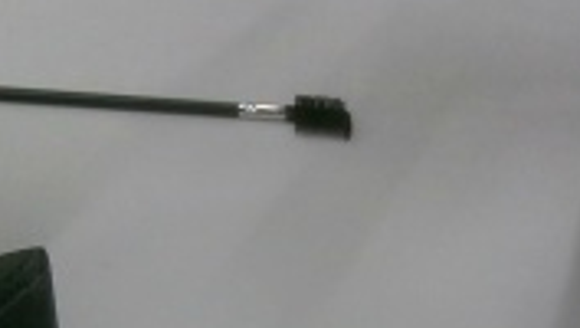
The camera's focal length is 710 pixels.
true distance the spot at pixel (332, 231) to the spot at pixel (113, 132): 10.1 centimetres
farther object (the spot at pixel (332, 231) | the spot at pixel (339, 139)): The spot at pixel (339, 139)
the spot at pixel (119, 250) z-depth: 24.8 centimetres
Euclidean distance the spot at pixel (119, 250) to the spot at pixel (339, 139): 10.9 centimetres
